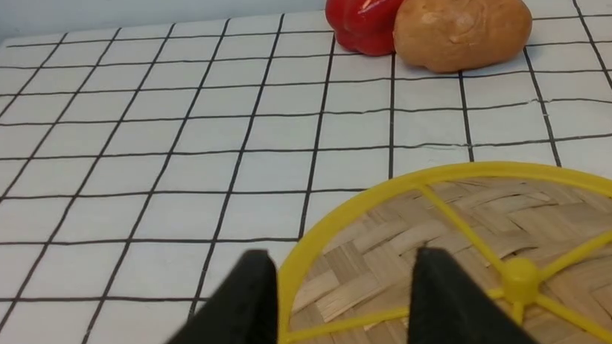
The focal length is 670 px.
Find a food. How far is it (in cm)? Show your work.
Location: (463, 18)
Edges: (395, 24), (531, 24)
Span in the image = 531 − 395 = 136 px
Real span ≈ 8.6 cm
Distance from the camera = focal length × real span / span in the image = 670 × 8.6 / 136 = 42.4 cm
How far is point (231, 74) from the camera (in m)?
0.479
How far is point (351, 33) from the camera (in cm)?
46.9
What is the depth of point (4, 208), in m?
0.382
